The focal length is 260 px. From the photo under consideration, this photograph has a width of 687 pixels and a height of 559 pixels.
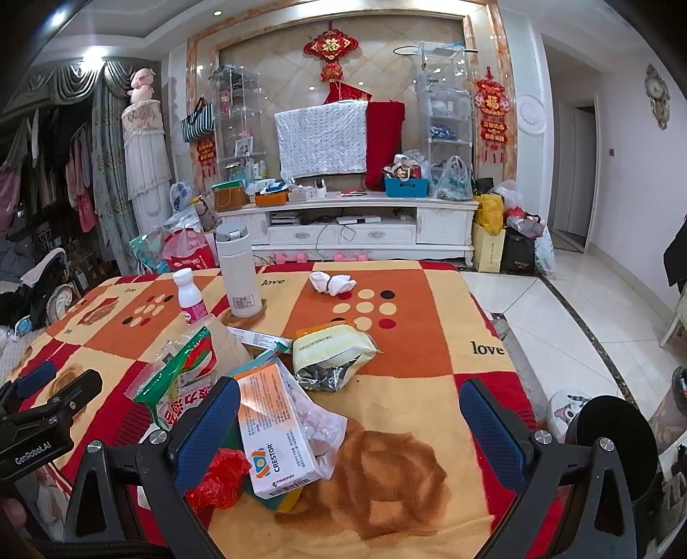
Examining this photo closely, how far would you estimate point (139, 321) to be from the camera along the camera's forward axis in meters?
0.479

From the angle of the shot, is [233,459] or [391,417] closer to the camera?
[233,459]

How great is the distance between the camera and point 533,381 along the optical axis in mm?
852

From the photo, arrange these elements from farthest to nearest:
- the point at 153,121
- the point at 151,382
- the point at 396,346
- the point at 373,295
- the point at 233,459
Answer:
the point at 153,121 → the point at 373,295 → the point at 396,346 → the point at 233,459 → the point at 151,382

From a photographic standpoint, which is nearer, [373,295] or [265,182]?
[373,295]

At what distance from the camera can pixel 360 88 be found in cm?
158.9

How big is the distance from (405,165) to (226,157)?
1531 millimetres

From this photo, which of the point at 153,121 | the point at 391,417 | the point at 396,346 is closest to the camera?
the point at 391,417

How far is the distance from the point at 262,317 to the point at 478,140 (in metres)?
2.033

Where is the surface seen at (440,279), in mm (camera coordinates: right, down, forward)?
(209, -59, 559)

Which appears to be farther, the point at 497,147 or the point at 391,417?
the point at 497,147

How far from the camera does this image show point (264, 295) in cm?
54.1

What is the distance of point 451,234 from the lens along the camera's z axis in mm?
1709

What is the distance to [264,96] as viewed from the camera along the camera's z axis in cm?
169.0

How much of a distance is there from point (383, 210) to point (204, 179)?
170.0 cm

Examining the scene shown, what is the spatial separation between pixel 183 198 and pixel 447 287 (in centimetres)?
241.4

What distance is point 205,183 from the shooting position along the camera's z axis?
2.072 m

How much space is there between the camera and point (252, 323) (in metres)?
0.457

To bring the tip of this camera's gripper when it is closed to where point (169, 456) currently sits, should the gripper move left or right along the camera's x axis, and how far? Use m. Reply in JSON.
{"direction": "left", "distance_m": 0.054}

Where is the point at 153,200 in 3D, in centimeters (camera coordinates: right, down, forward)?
(-182.9, -100.0, 188.6)

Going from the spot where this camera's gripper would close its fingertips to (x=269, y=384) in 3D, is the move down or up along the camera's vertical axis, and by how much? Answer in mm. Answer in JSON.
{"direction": "down", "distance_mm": 44}

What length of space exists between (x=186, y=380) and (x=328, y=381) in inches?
6.33

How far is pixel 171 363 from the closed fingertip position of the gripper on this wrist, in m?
0.143

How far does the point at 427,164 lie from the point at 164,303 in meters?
1.738

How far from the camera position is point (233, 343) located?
32.6 centimetres

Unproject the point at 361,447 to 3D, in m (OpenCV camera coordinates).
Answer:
(0.016, 0.147, 0.247)

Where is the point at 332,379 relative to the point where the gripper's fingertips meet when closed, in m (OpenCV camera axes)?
(-0.016, 0.049, 0.173)
